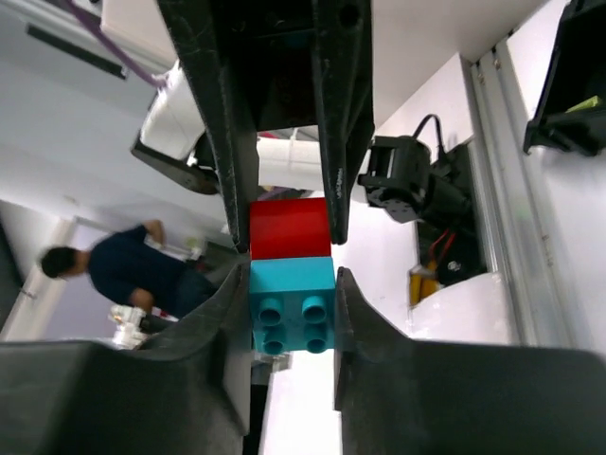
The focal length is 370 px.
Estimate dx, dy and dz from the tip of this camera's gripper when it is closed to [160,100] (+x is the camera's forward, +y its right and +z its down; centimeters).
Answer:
(21.5, -14.3, -14.2)

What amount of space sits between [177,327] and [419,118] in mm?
641

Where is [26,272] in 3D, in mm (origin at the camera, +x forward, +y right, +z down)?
(2999, -2329, 389)

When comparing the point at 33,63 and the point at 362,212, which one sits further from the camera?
the point at 33,63

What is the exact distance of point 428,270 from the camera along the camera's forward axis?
0.509 meters

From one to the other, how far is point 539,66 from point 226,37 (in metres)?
0.465

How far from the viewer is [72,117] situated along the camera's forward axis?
99.13 inches

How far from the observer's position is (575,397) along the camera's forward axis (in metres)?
0.031

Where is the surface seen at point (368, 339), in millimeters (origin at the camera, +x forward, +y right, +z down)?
(76, 12, 24)

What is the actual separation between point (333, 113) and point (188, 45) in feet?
0.192

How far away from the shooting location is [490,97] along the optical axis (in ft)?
1.775

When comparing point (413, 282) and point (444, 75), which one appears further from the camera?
point (444, 75)

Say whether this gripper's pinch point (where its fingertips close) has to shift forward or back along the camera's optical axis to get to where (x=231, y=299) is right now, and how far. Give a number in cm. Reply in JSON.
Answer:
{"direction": "back", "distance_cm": 4.3}

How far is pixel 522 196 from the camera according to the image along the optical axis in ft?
1.407

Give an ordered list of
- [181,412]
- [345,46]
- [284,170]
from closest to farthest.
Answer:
[181,412]
[345,46]
[284,170]

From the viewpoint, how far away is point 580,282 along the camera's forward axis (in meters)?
0.331

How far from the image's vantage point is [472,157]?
50.4 centimetres

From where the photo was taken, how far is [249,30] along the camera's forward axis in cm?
15.8

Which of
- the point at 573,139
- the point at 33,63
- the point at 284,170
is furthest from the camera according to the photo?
the point at 33,63

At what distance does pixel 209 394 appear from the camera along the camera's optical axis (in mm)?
81

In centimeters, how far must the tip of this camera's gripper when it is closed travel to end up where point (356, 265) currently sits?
54.4

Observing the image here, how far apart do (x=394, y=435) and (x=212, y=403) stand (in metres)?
0.046

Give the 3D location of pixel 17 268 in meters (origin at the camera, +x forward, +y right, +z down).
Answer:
(2.981, -2.385, 0.356)

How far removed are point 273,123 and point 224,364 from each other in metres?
0.132

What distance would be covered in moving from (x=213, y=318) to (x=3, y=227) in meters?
3.679

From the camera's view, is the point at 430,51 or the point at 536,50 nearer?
the point at 536,50

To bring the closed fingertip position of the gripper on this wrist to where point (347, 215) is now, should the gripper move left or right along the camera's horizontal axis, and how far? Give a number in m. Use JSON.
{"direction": "right", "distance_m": 0.019}
